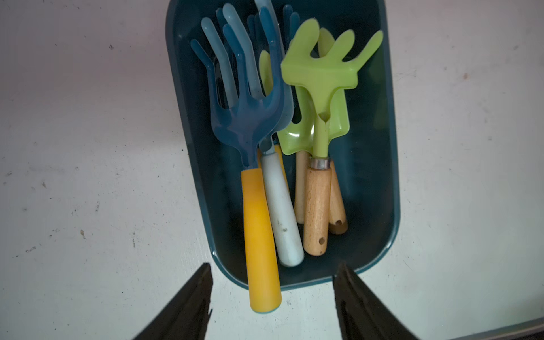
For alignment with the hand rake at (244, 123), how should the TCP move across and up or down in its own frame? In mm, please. left 23 millimeters, then up 47 millimeters
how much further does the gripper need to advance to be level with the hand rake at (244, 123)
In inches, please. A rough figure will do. roughly 4 inches
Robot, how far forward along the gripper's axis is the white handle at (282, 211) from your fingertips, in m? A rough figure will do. roughly 0.07 meters
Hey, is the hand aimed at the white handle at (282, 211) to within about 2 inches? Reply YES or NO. YES
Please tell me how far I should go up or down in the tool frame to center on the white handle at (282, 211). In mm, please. down 23 millimeters
